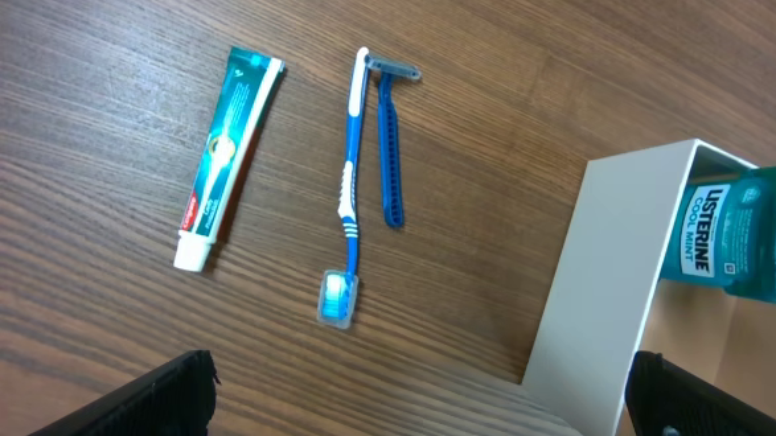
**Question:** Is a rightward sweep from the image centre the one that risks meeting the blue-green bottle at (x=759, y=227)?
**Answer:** yes

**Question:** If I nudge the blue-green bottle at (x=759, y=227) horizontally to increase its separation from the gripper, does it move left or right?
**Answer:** right

